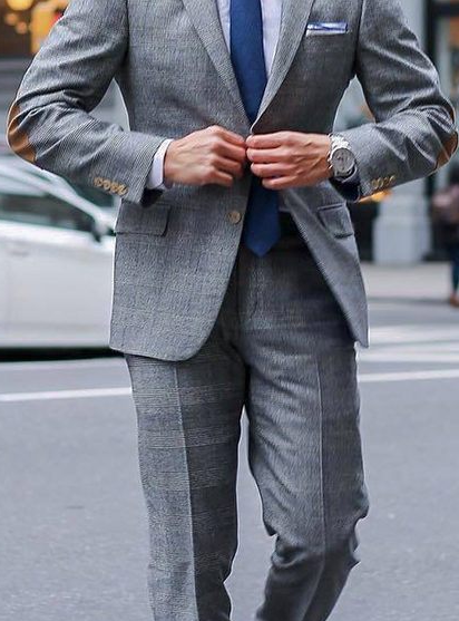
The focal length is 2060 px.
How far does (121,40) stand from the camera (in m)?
3.80

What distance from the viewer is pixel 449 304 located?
850 inches

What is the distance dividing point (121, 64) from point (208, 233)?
1.22ft

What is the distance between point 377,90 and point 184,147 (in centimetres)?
49

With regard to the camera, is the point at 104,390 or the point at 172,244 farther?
the point at 104,390

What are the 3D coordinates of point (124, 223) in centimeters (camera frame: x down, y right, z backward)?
(-16, -20, -386)

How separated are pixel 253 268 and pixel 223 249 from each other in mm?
86

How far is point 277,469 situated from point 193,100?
0.70m

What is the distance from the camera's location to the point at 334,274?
381 cm

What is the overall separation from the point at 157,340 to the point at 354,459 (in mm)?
451

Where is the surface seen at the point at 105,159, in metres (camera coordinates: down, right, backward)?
(-0.27, -0.22, -3.71)

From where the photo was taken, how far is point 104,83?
3779 millimetres

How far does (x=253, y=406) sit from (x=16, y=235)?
1029 centimetres

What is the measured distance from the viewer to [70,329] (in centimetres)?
1431

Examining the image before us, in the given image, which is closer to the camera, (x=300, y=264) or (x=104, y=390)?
(x=300, y=264)

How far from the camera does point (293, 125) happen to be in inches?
151

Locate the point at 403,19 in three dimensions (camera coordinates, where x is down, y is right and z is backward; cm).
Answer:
(-55, 33, -388)

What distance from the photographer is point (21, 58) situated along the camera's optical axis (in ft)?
99.7

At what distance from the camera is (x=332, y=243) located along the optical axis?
3.83 meters

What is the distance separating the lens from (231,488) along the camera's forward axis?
390 cm

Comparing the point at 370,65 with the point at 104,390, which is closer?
the point at 370,65
